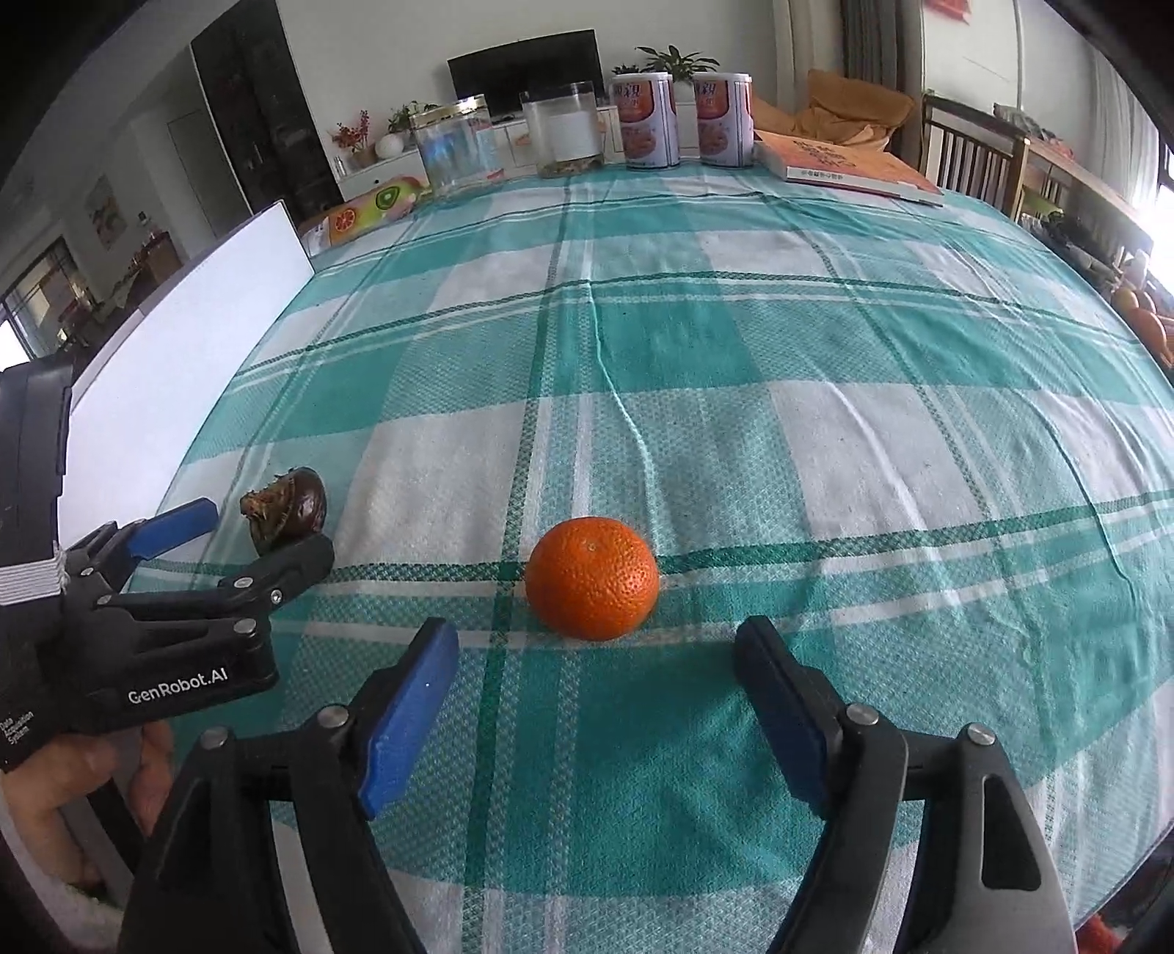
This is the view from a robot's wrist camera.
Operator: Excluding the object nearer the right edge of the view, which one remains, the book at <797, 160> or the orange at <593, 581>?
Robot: the orange
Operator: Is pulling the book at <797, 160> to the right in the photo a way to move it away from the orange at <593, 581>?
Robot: yes
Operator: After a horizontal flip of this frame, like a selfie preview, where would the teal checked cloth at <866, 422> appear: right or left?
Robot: left
